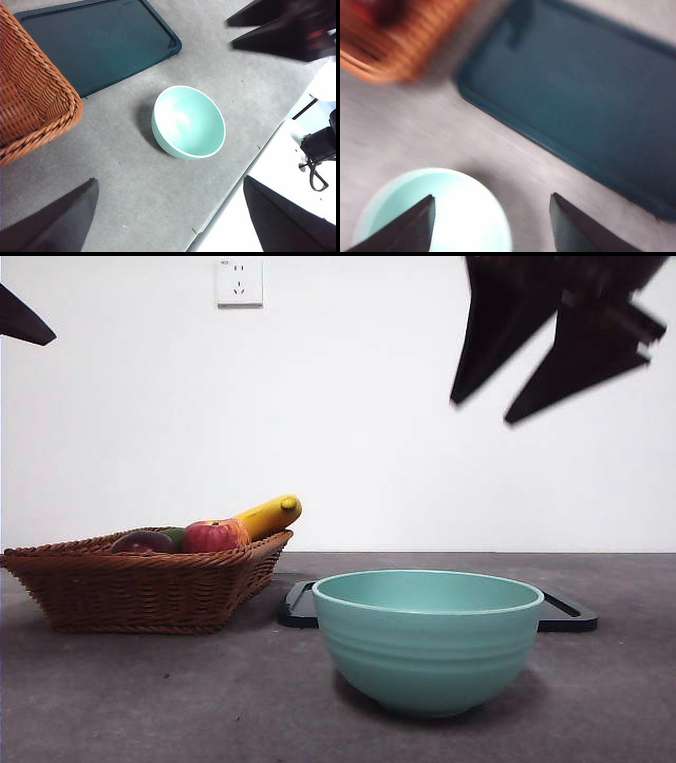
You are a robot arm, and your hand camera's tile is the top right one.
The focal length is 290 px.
How far forward until the jaws are level with the basket at pixel (x=375, y=36)? Answer in cm. Leave out the unit. 27.7
Check the wrist cam and decide if the hand goes up or down to aim at the basket at pixel (x=375, y=36). up
Work out how far left or right the basket at pixel (x=375, y=36) is from the claw. Answer in cm. Leave out the unit. Use signs: + is right. -14.2
